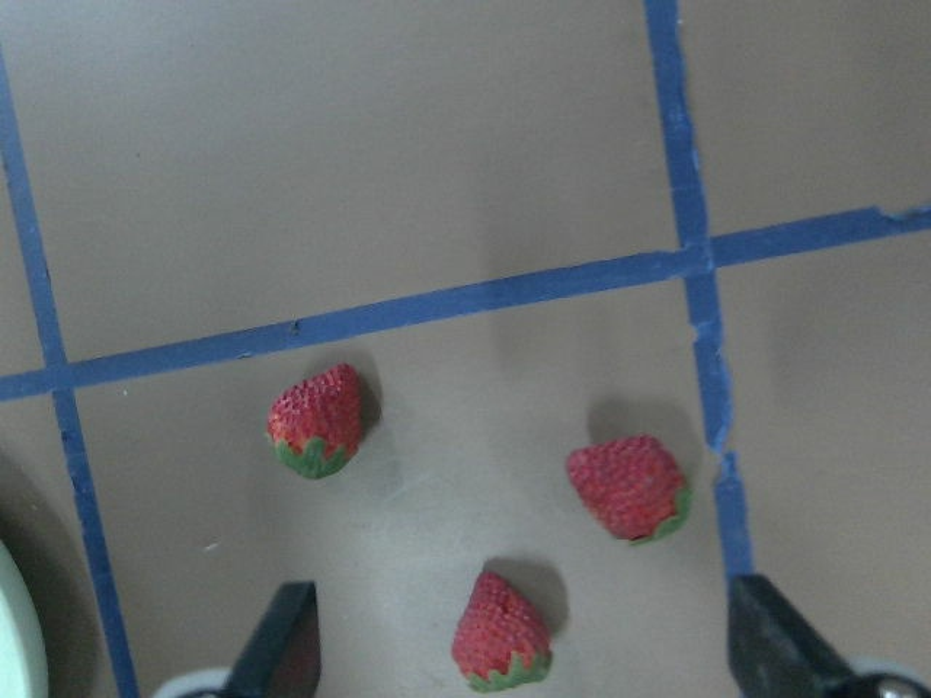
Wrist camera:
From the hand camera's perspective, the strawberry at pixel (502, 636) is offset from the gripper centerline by 3.8 cm down.
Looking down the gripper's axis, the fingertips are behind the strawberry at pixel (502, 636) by 4.9 cm.
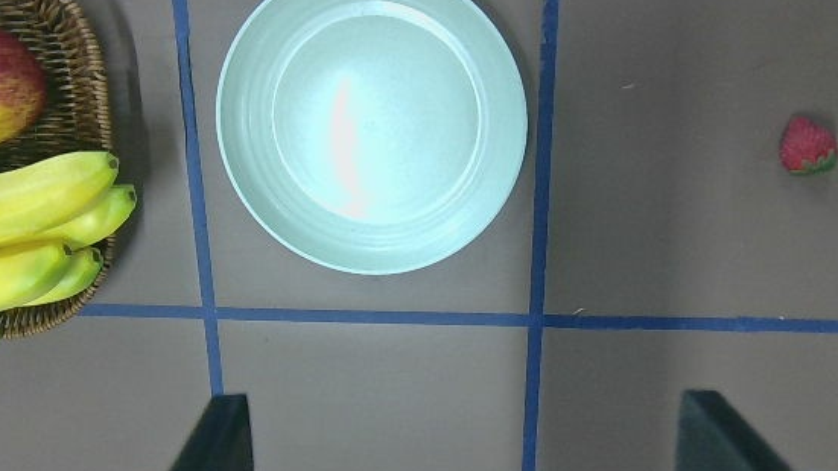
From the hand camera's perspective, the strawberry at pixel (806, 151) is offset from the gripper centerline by 3.1 cm up.
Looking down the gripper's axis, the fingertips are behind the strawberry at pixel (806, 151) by 28.9 cm.
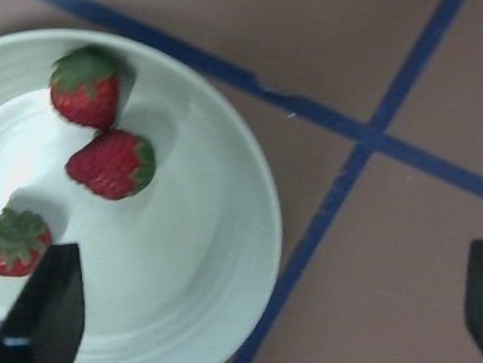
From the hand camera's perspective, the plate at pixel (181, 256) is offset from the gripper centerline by 7.4 cm down.
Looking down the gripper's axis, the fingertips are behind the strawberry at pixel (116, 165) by 12.3 cm.
